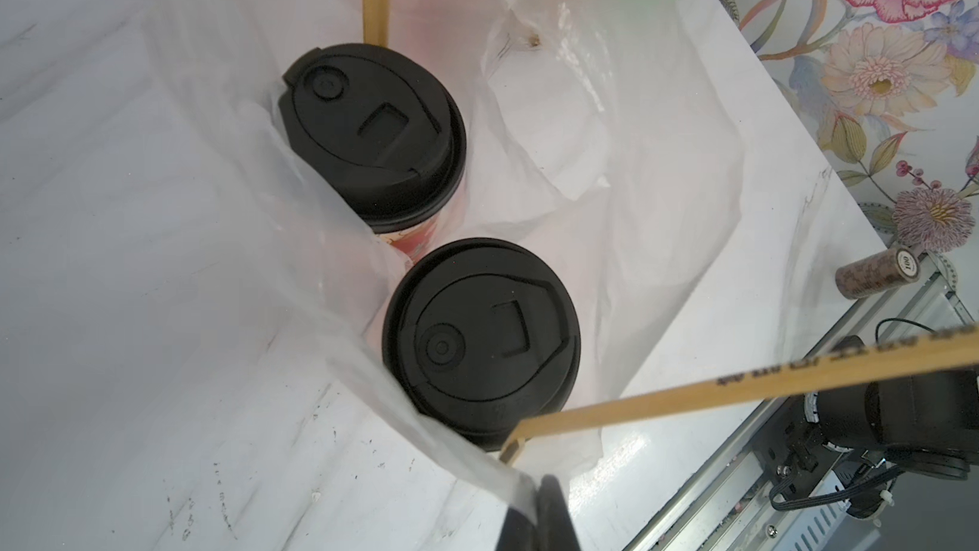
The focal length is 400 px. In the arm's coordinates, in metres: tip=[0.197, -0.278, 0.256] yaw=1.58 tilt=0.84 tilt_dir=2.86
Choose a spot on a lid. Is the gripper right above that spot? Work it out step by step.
Lid: pixel (375, 126)
Spot straight below the gripper: (445, 442)
Error right in the picture ≈ -0.055 m
Error up in the picture ≈ 0.129 m
Picture right, in the arm's axes = (cos(yaw), sin(yaw)) = (cos(1.58), sin(1.58)) = (-0.009, 1.000)
Picture up, in the arm's axes = (-sin(yaw), cos(yaw)) = (-1.000, -0.009)
Move = error right × picture right + error up × picture up = -0.055 × (-0.009, 1.000) + 0.129 × (-1.000, -0.009) = (-0.129, -0.056) m
Goal = tip + move = (0.197, -0.278) + (-0.129, -0.056) = (0.068, -0.334) m
Distance to move = √((-0.129)² + (-0.056)²) = 0.141 m
Lined up (within 0.02 m)? 0.141 ≥ 0.02, so no
